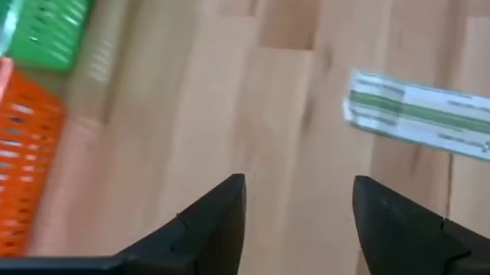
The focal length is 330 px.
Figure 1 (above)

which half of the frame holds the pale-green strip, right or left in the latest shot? right
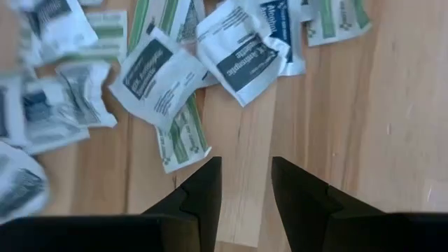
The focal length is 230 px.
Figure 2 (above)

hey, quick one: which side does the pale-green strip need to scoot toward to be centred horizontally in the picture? left
